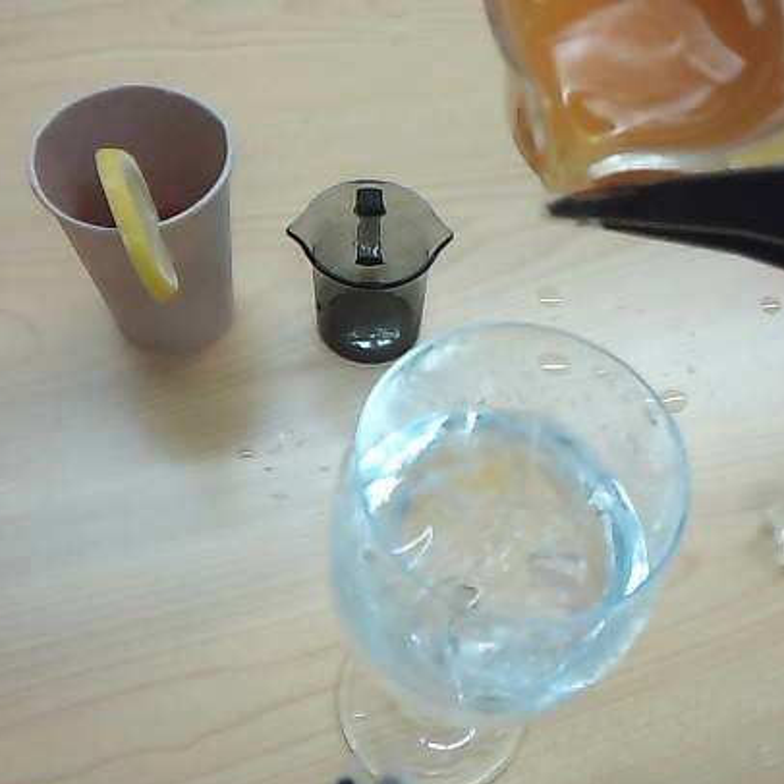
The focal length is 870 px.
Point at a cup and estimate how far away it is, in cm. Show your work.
Pixel: (168, 130)
Endpoints: (131, 85), (131, 340)
Size in the image = 340 - 85 = 255 px
Actual size ≈ 10.6 cm
Depth = focal length · actual size / size in the image = 870 · 10.6 / 255 = 36.2 cm
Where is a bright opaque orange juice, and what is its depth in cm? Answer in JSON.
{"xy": [628, 76], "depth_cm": 15.1}
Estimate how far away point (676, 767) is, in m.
0.338
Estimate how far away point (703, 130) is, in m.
0.153
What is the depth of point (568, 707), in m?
0.345
